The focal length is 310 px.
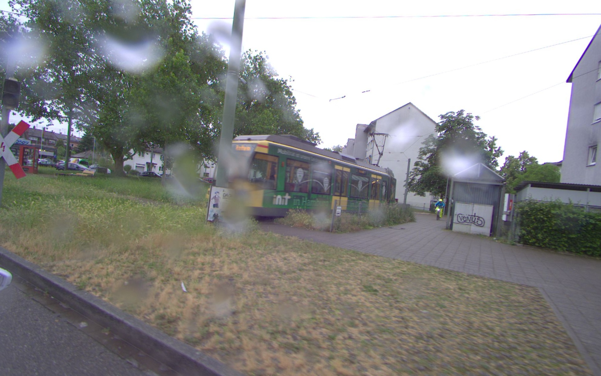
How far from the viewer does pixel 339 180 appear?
1599 centimetres

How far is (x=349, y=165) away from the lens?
1606cm

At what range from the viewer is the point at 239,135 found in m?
12.6

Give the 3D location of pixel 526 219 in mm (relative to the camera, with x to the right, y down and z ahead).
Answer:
(8186, 812, 11276)

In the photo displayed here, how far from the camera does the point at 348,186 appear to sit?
53.2 ft

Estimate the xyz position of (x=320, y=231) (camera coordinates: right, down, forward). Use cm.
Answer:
(64, 118, 1071)

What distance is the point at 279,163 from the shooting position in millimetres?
11917

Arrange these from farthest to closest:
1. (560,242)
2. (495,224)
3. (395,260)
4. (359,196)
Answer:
1. (359,196)
2. (495,224)
3. (560,242)
4. (395,260)

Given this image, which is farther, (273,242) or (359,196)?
(359,196)

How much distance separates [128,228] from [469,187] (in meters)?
14.5

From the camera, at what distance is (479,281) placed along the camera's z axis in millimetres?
6048

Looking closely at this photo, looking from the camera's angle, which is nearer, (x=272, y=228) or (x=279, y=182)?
(x=272, y=228)

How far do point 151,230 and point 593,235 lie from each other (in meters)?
13.5

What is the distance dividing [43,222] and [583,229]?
49.2 feet

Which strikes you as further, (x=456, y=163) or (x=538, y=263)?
(x=456, y=163)

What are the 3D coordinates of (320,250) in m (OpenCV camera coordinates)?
(0.42, 1.21, 7.17)

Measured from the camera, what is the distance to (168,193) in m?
16.0

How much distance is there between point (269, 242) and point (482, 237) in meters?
10.3

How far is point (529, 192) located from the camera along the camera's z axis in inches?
480

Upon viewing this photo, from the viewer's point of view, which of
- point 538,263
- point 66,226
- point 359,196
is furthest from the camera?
point 359,196

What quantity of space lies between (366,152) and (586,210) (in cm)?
5205

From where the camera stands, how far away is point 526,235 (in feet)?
36.7

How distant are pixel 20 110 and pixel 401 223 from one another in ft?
113
